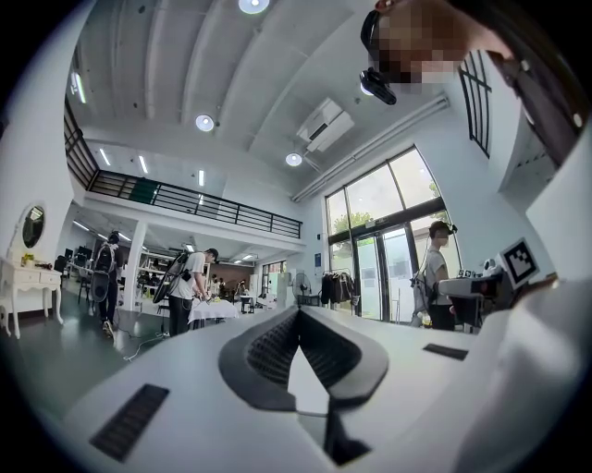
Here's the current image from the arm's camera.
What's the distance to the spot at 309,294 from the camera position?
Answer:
About 4.66 m.
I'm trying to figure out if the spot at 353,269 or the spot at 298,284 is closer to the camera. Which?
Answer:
The spot at 353,269.
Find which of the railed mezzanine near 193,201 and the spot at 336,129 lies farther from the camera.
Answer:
The railed mezzanine near 193,201.
